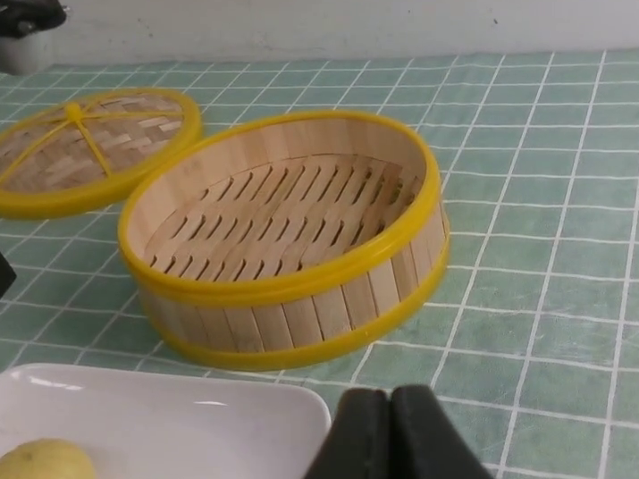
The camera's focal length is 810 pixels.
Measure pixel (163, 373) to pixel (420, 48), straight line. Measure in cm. 51.2
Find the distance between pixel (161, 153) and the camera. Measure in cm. 73.2
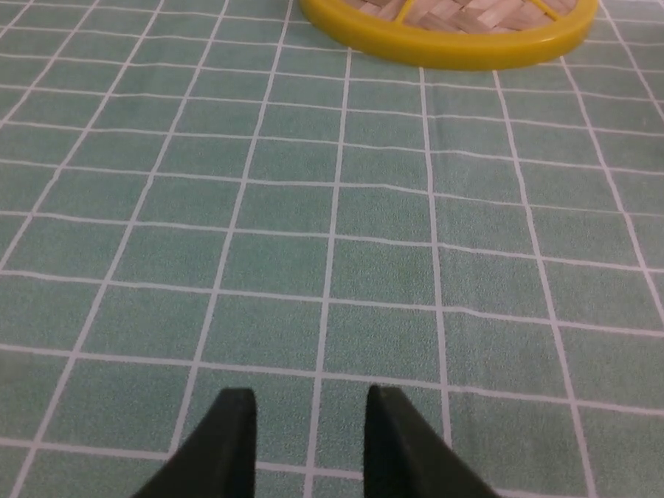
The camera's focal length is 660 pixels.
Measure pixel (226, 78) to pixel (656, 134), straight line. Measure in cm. 26.0
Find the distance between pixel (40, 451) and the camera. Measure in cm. 22.4
